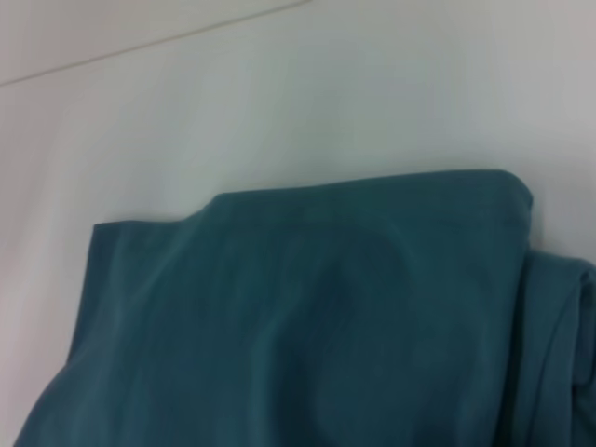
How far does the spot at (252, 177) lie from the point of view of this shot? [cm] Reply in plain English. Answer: The spot at (252, 177) sits about 31.6 cm away.
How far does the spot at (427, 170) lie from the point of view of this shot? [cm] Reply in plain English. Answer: The spot at (427, 170) sits about 26.1 cm away.
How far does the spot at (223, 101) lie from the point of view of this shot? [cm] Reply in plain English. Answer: The spot at (223, 101) sits about 35.0 cm away.
